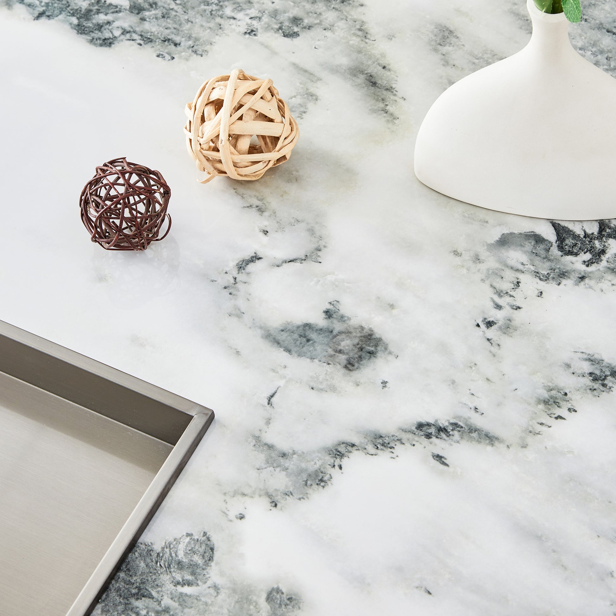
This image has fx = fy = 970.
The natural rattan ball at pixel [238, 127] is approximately 72 mm in width.
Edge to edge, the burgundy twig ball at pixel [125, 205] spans 57 mm.
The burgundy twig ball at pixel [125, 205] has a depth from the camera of 586 mm.
